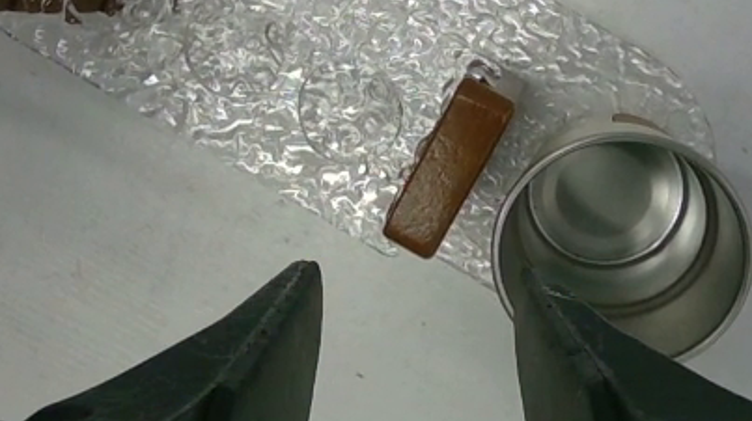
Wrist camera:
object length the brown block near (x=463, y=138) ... 57 mm
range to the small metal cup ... 303 mm
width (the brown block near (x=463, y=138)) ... 19 mm
